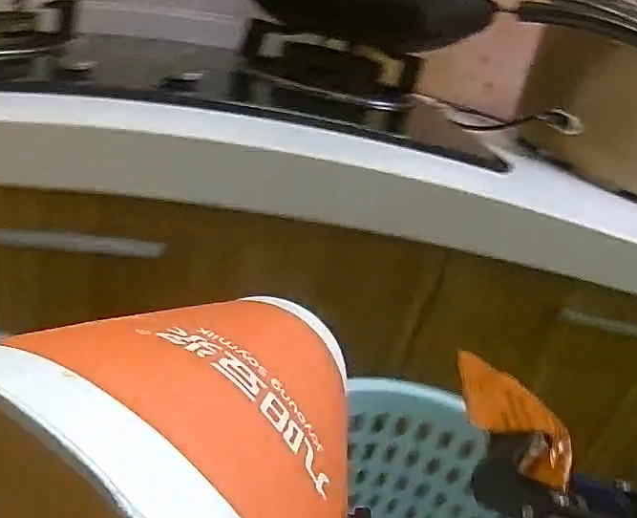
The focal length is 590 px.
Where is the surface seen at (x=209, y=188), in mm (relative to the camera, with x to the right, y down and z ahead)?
(-77, -52, 415)

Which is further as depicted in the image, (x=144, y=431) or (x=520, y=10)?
(x=520, y=10)

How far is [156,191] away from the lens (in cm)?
41.1

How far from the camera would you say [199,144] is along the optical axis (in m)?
0.400

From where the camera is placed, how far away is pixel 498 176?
0.515 meters

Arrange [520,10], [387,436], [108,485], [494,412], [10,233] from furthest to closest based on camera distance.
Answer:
[520,10]
[387,436]
[10,233]
[494,412]
[108,485]

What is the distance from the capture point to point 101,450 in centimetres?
6.3

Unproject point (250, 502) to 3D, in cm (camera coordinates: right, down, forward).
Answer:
(-0.9, 3.3, 7.4)

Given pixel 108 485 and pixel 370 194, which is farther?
pixel 370 194

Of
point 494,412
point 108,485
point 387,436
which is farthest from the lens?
point 387,436

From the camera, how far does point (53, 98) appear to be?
1.395 feet

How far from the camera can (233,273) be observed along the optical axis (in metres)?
0.466

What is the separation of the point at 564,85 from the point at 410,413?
1.500ft

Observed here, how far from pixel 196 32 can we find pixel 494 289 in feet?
2.170

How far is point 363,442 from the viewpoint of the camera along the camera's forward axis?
0.490m

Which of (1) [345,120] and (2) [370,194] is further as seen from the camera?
(1) [345,120]

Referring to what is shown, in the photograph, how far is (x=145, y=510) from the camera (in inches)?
2.36

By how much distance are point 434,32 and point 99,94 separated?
0.346m

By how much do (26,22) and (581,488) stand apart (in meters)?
0.717

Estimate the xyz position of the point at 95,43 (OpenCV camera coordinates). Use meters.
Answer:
(-0.274, -0.281, 0.666)

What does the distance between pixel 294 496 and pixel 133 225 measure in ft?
1.243

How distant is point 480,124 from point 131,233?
0.520 m

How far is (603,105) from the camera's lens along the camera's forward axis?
63.3cm
